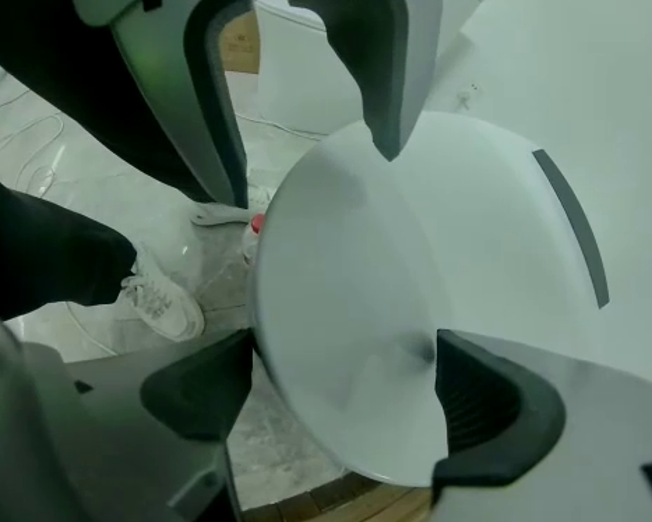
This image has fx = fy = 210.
- Compute the depth of the point at column 437, row 85 in camera coordinates. Answer in mm.
= 563
- depth from camera for the point at column 383, row 116
Answer in mm.
= 81
- So how far away from us is the point at column 157, row 304 in this picture in mm?
= 422
- Could you estimate how far the point at column 190, row 126 is from the camera in mm?
= 61
- I want to know how far the point at column 402, row 94 is from the camera. Answer in mm.
= 70
